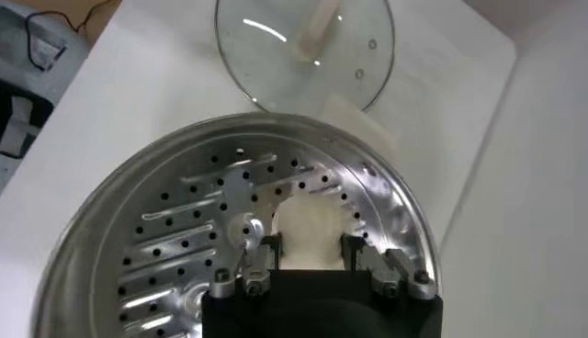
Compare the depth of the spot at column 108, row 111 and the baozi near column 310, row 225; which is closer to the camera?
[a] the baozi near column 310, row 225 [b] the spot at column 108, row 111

[a] the baozi near column 310, row 225

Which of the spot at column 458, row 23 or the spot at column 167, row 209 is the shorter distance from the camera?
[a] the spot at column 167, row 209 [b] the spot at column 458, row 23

[a] the spot at column 167, row 209

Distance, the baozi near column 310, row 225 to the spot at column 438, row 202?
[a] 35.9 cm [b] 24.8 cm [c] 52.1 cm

[a] 35.9 cm

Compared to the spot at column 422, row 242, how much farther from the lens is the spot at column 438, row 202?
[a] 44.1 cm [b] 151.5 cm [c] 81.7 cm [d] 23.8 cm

[d] 23.8 cm

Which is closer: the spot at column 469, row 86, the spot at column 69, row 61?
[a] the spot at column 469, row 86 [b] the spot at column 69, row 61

[a] the spot at column 469, row 86

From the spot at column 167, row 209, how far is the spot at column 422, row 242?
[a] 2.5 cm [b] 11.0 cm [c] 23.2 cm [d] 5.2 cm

[c] 23.2 cm

